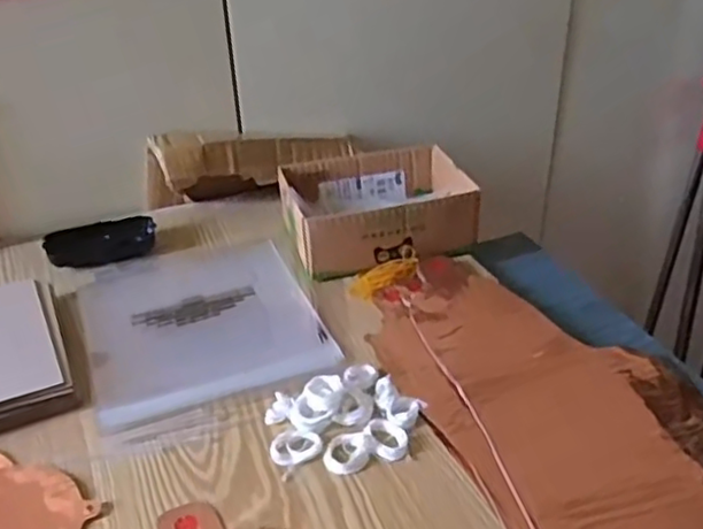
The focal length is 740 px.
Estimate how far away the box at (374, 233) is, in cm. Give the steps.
Endpoints: (285, 224), (480, 193)
Real size ≈ 20.7 cm
Size in the image = √((480 − 285)² + (224 − 193)²) = 197 px
Depth = focal length × real size ÷ size in the image = 740 × 20.7 ÷ 197 = 77.8 cm
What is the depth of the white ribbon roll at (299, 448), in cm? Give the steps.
Endpoints: (269, 447), (323, 447)
Real size ≈ 3.9 cm
Size in the image = 323 − 269 = 54 px
Depth = focal length × real size ÷ size in the image = 740 × 3.9 ÷ 54 = 53.4 cm
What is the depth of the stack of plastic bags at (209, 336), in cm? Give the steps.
Endpoints: (97, 422), (341, 349)
Real size ≈ 23.6 cm
Size in the image = √((341 − 97)² + (422 − 349)²) = 255 px
Depth = focal length × real size ÷ size in the image = 740 × 23.6 ÷ 255 = 68.5 cm
